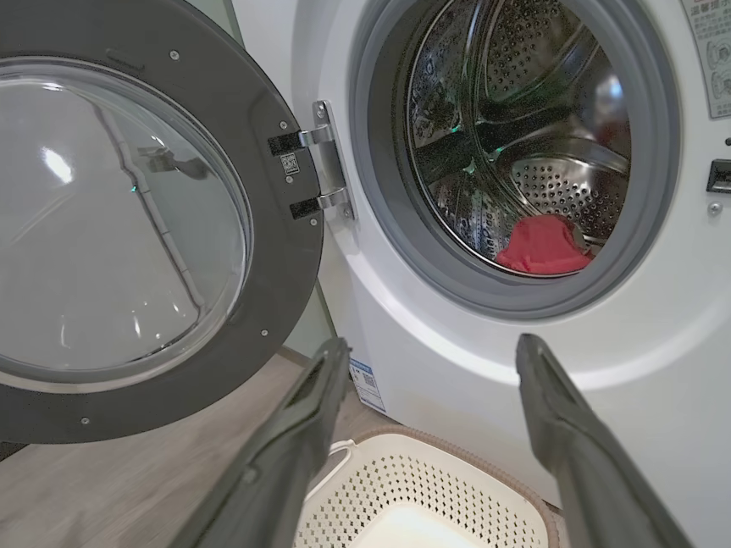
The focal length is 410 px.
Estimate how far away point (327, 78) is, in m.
0.440
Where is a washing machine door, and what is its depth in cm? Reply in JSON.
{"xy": [66, 223], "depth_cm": 36.1}
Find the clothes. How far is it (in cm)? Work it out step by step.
Location: (544, 246)
Endpoints: (507, 245), (588, 245)
Apparent size = 588 − 507 = 81 px
Real size ≈ 10.1 cm
Distance from the camera = focal length × real size / apparent size = 410 × 10.1 / 81 = 51.1 cm
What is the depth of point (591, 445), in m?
0.071
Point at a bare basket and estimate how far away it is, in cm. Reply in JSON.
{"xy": [429, 494], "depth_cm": 57.7}
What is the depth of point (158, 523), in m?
0.664
